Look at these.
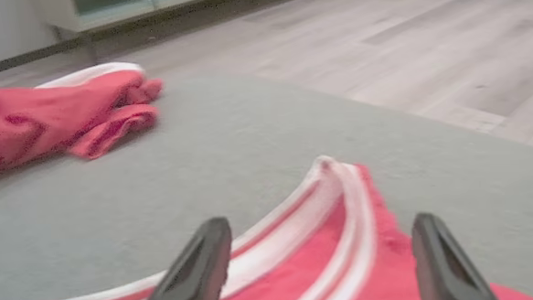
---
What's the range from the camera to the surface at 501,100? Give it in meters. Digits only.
1.17
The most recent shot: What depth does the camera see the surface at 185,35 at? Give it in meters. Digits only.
2.13
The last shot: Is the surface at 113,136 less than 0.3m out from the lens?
no
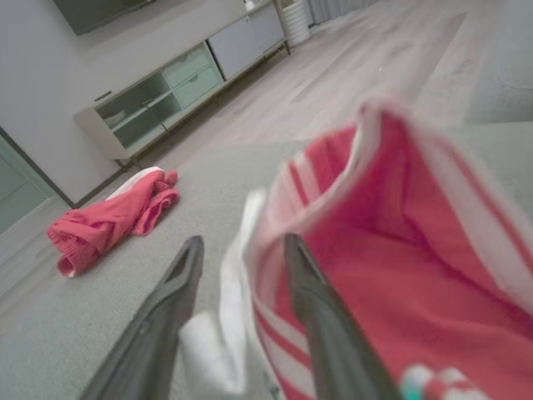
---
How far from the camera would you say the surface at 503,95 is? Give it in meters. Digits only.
0.37
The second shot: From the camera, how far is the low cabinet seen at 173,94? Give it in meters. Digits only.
1.92
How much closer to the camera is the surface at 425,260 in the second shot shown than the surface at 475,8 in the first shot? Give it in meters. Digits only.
1.77
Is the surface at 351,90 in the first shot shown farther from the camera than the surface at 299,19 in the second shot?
no
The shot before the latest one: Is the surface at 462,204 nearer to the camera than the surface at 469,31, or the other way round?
surface at 462,204
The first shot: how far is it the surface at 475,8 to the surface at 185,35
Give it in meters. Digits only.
1.28
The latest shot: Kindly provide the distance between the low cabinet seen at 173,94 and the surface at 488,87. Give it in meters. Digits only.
1.89
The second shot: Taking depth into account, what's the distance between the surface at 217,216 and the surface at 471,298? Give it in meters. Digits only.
0.22
